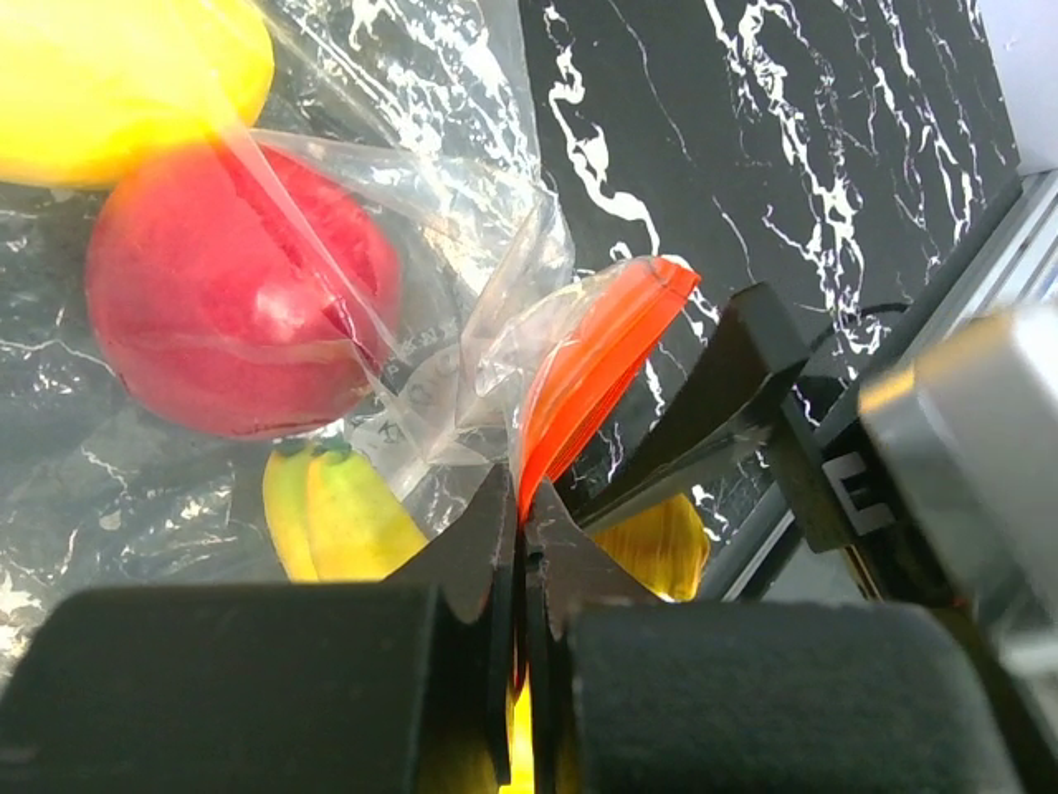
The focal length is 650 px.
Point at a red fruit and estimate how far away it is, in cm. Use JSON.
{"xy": [225, 321], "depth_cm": 15.3}
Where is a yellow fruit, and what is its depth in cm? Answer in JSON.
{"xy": [108, 81], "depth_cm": 15.0}
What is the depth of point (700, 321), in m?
0.321
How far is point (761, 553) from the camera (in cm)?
35.0
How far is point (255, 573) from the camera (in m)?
0.212
